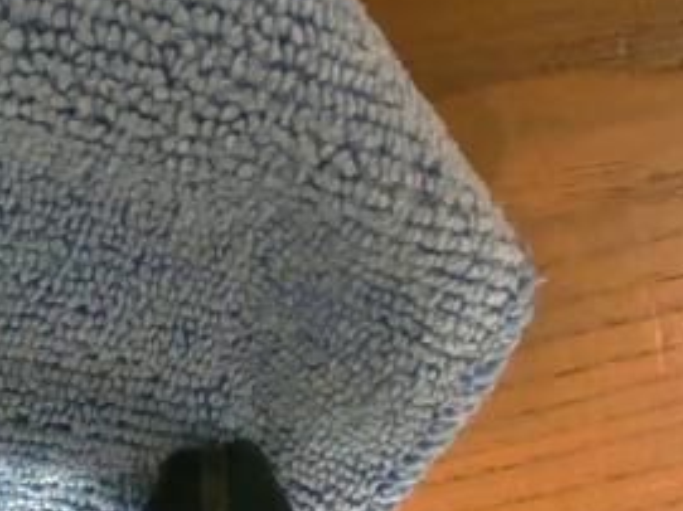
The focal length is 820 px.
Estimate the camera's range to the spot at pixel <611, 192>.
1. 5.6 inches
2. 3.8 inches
2. 3.8 inches
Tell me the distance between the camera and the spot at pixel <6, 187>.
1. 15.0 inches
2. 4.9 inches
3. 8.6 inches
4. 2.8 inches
4. 2.8 inches
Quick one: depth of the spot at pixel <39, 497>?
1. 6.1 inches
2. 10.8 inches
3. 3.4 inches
3. 3.4 inches
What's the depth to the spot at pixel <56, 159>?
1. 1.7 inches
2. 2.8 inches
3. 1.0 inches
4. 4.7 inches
2. 2.8 inches
